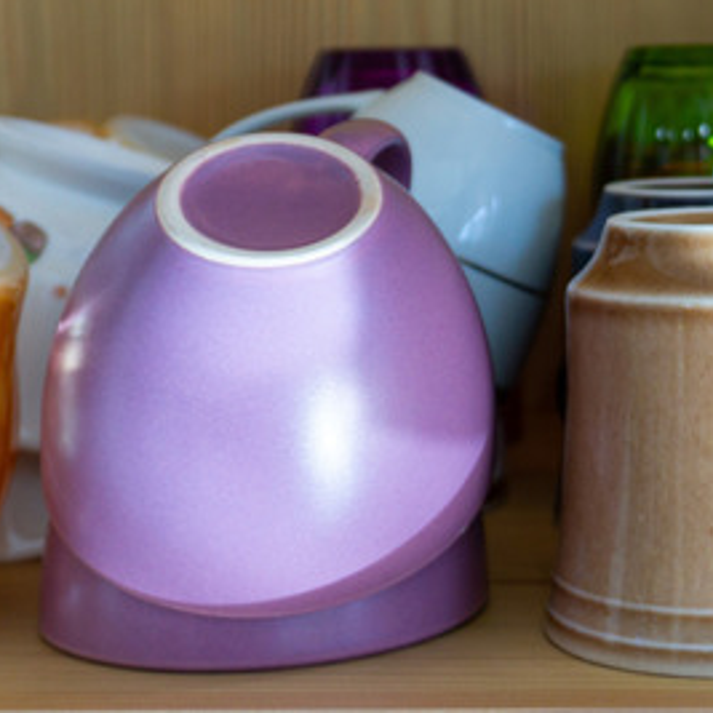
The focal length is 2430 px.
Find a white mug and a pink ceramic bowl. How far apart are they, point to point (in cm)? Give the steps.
White mug: pixel (57, 244), depth ~ 63.1 cm
Pink ceramic bowl: pixel (268, 383), depth ~ 52.2 cm
Difference in the image plane ~ 7.9 cm
Depth difference = 63.1 - 52.2 = 10.9 cm
Straight-line distance = sqrt(difference in the image plane**2 + depth difference**2) = sqrt(7.9**2 + 10.9**2) = 13.5 cm
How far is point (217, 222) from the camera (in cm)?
54.2
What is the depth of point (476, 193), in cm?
64.0
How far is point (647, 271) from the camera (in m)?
0.54
